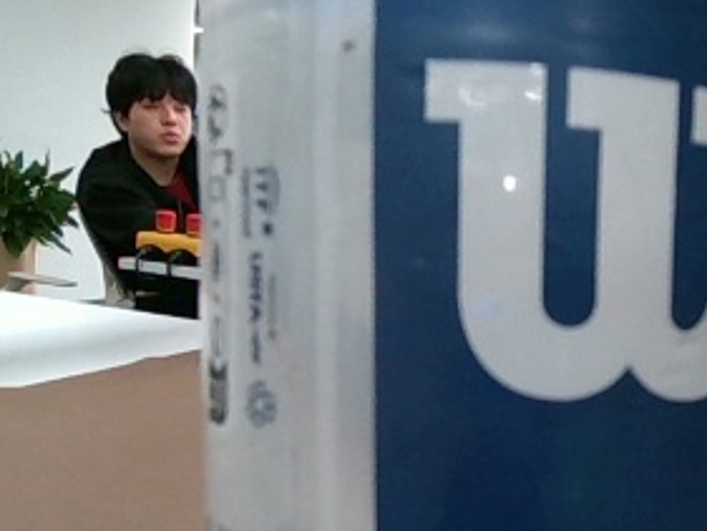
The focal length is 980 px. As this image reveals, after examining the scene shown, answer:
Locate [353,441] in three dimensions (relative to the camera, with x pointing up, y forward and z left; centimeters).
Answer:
(-1.4, 8.0, 0.0)

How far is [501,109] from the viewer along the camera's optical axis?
0.08 m

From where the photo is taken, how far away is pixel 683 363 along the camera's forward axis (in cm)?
7.9

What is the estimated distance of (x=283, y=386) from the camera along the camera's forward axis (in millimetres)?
84

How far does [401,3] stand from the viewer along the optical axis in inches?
3.06

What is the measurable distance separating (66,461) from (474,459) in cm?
59.8

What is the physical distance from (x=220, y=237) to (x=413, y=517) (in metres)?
0.03

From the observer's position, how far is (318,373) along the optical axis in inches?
3.22

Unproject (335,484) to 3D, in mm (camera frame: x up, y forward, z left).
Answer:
(-18, 81, 1)

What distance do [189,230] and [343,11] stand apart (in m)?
2.12

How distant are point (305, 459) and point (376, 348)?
0.01m

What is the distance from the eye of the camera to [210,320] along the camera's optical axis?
0.09m

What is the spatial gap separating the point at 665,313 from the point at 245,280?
0.117ft

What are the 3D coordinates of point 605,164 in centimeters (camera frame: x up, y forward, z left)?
(0.8, 7.7, -2.0)

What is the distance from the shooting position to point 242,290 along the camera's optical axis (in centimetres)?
8.7

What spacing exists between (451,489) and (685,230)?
0.095 ft

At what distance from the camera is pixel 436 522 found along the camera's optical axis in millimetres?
78

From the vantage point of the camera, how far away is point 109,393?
0.83 meters
